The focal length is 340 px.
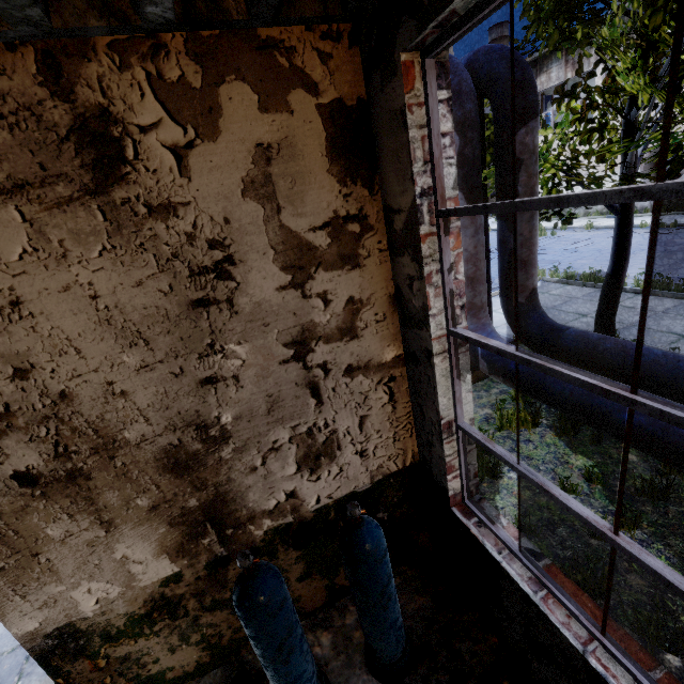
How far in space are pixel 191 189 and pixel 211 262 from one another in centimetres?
42

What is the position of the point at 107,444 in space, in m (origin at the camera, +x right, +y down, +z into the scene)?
(-1.50, 0.65, 2.19)

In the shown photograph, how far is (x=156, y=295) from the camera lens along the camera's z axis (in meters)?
2.06

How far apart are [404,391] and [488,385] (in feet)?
13.9

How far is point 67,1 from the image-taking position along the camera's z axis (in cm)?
150

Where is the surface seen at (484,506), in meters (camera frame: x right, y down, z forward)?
(1.19, 1.37, 2.85)

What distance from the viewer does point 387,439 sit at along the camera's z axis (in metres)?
3.01

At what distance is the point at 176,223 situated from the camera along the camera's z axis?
1993 mm

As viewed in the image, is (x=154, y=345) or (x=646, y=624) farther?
(x=646, y=624)

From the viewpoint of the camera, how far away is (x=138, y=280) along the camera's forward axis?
2.00m

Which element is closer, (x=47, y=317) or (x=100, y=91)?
(x=100, y=91)

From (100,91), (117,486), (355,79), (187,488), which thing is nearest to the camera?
(100,91)

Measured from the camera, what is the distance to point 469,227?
4816 mm

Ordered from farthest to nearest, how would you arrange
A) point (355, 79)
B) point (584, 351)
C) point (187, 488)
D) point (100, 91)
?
1. point (584, 351)
2. point (187, 488)
3. point (355, 79)
4. point (100, 91)

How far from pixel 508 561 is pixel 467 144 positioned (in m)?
4.61

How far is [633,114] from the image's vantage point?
4531 mm

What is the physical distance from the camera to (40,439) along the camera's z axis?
2.05 m

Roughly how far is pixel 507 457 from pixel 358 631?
2.26 metres

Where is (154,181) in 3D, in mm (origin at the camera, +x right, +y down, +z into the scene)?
(-1042, -893, 1899)

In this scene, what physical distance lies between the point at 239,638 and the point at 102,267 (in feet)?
10.7

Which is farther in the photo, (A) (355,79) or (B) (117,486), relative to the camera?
(B) (117,486)

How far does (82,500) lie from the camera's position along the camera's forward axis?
2.23 metres

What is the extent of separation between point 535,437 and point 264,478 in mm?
4157
